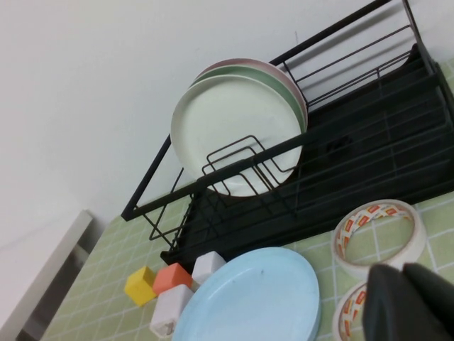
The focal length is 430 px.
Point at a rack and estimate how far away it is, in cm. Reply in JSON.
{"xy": [377, 141], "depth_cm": 55.6}
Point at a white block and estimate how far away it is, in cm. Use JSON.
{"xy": [172, 301], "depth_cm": 53.3}
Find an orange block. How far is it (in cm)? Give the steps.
Position in the image: (171, 276)
Opposite edges: (154, 281), (189, 273)
Size in pixels = √((189 - 154)² + (281 - 273)²) = 36 px
Physical size ≈ 4.8 cm
Distance = focal length · physical size / size in pixels = 430 · 4.8 / 36 = 57.3 cm
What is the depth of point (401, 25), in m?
0.664
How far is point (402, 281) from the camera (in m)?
0.102
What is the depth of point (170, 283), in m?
0.558
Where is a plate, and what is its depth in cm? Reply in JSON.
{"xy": [262, 298], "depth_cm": 48.6}
